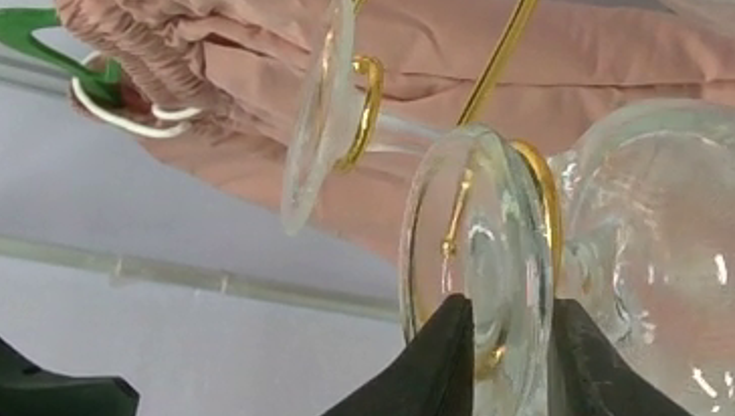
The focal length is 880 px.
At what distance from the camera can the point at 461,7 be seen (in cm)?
35.5

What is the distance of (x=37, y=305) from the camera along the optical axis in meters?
0.895

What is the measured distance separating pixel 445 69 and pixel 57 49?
33.7 centimetres

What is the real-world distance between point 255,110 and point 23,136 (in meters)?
0.555

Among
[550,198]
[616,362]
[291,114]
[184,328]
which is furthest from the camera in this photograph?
[184,328]

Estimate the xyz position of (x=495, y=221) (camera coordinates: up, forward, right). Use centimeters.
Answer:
(-0.2, 14.2, 2.1)

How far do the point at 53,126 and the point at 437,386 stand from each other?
91.4 cm

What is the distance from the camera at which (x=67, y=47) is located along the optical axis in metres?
0.599

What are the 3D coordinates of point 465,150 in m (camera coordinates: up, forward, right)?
(0.010, 0.152, 0.017)

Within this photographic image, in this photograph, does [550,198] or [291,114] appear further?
[291,114]

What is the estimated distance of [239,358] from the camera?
0.944 m

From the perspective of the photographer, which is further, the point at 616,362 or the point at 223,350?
the point at 223,350

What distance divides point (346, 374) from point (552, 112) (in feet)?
2.144

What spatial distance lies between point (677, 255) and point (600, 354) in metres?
0.044

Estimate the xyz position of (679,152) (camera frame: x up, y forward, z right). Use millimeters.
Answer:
(10, 153, 57)

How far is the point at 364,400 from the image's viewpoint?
0.325ft

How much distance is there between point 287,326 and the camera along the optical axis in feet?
3.185

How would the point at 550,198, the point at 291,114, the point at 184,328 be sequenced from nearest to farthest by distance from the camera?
the point at 550,198
the point at 291,114
the point at 184,328

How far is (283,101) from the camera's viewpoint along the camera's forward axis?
1.356ft

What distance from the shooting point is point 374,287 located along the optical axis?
3.289 ft

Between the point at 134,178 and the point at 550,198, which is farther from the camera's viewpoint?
the point at 134,178

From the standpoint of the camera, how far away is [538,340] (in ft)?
0.434

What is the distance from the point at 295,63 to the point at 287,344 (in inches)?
24.54
